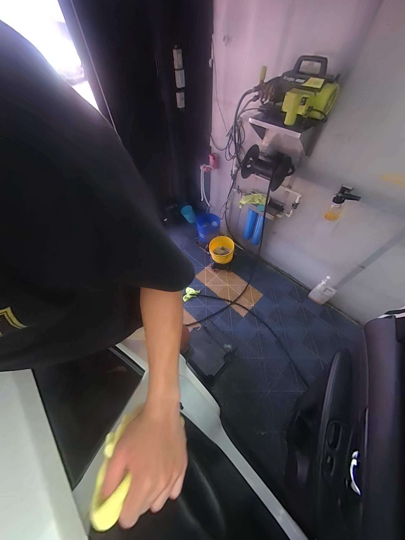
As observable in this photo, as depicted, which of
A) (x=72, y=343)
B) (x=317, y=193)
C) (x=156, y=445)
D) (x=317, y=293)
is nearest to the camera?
(x=156, y=445)

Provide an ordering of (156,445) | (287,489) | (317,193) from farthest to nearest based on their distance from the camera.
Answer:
(317,193) > (287,489) > (156,445)

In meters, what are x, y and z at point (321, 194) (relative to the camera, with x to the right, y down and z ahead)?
(1.010, -0.638, 1.533)

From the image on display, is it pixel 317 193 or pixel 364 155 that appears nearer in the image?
pixel 364 155

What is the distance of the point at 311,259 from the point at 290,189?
785 mm

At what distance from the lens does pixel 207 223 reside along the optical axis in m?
2.46

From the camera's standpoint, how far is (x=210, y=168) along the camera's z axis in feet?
6.99

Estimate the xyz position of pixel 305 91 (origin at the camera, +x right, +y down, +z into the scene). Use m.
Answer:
(0.606, -1.049, 1.059)

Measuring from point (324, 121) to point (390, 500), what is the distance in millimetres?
1802

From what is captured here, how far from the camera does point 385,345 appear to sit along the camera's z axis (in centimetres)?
78.4

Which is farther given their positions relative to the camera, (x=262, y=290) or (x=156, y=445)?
(x=262, y=290)

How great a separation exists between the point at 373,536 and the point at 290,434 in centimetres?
53.8

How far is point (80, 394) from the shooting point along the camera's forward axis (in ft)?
2.28

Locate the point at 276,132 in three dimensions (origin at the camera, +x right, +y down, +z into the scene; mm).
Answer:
(597, -1112, 1462)

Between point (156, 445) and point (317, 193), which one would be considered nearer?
point (156, 445)

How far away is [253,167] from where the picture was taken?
1594 mm

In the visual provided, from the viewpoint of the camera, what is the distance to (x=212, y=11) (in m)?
1.34

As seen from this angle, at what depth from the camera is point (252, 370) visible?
1760 millimetres

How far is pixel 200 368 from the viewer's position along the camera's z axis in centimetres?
145.4

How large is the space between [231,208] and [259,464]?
7.706 ft

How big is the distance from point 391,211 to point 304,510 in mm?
1849

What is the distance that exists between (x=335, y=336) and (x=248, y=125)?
82.72 inches

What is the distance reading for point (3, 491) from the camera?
298mm
